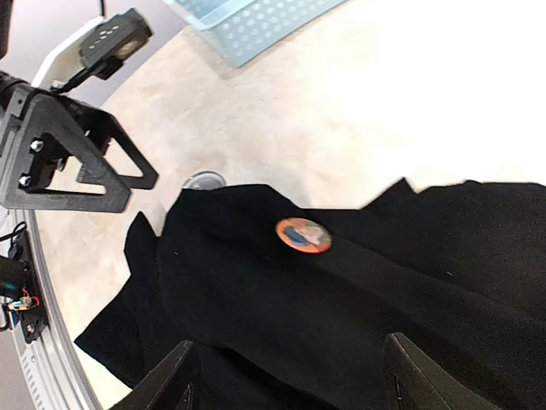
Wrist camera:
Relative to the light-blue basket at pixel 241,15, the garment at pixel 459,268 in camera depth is closer.
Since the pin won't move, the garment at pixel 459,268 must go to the left in the image to meet it.
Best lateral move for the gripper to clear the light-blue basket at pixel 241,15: right.
